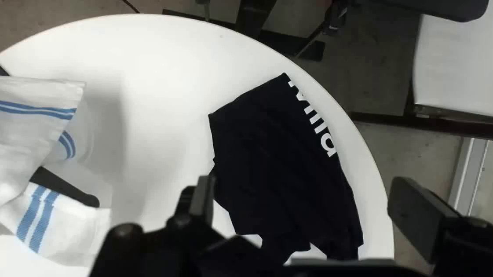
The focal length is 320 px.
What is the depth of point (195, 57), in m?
0.567
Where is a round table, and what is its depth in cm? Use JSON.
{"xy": [155, 50], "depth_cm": 56.1}
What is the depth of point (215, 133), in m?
0.576
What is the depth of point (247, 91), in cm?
57.8
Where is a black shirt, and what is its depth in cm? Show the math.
Position in the image: (274, 169)
Endpoints: (246, 92), (304, 250)
Size in the image = √((304 − 246)² + (250 − 92)²) = 168 px
Physical size ≈ 30.9 cm
Distance = focal length × physical size ÷ size in the image = 320 × 30.9 ÷ 168 = 58.9 cm
